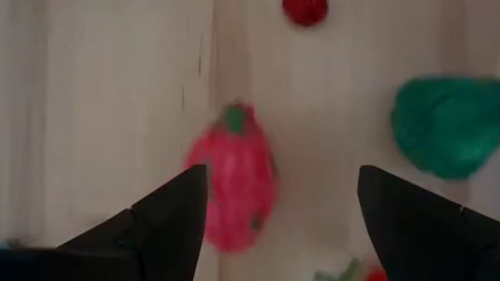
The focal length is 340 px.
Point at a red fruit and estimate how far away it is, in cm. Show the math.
Position in the image: (230, 148)
Edge pixels: (218, 120), (251, 244)
Size in the image = √((251 - 218)² + (244 - 120)²) = 128 px
Actual size ≈ 6.1 cm
Distance = focal length × actual size / size in the image = 340 × 6.1 / 128 = 16.2 cm
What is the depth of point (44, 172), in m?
0.21
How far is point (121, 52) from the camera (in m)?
0.21
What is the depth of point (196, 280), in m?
0.20
